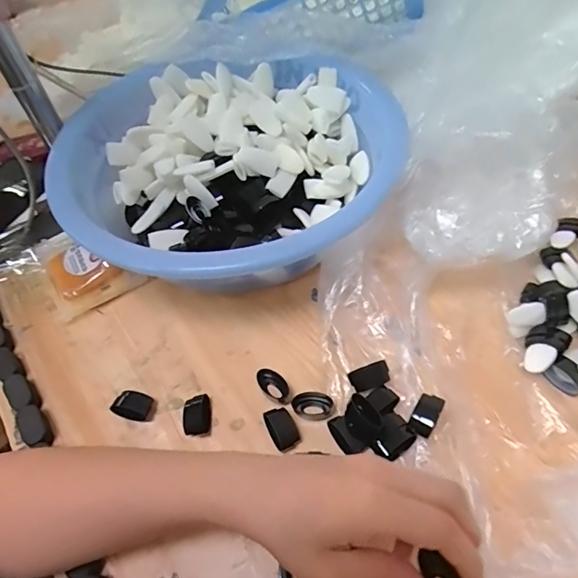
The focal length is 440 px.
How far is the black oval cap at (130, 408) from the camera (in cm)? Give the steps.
Endpoints: (115, 399), (153, 412)
Physical size ≈ 3.5 cm
Size in the image = sqrt((153 - 115)^2 + (412 - 399)^2) = 40 px
Depth = focal length * physical size / size in the image = 440 * 3.5 / 40 = 38.5 cm
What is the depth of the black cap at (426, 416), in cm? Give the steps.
Endpoints: (434, 395), (417, 434)
Physical size ≈ 3.3 cm
Size in the image = sqrt((434 - 417)^2 + (434 - 395)^2) = 43 px
Depth = focal length * physical size / size in the image = 440 * 3.3 / 43 = 33.8 cm
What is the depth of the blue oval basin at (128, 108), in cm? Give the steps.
Endpoints: (45, 181), (407, 161)
Physical size ≈ 39.2 cm
Size in the image = sqrt((407 - 45)^2 + (181 - 161)^2) = 363 px
Depth = focal length * physical size / size in the image = 440 * 39.2 / 363 = 47.5 cm
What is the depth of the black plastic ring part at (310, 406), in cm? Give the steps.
Endpoints: (291, 405), (334, 405)
Physical size ≈ 3.6 cm
Size in the image = 334 - 291 = 43 px
Depth = focal length * physical size / size in the image = 440 * 3.6 / 43 = 36.8 cm
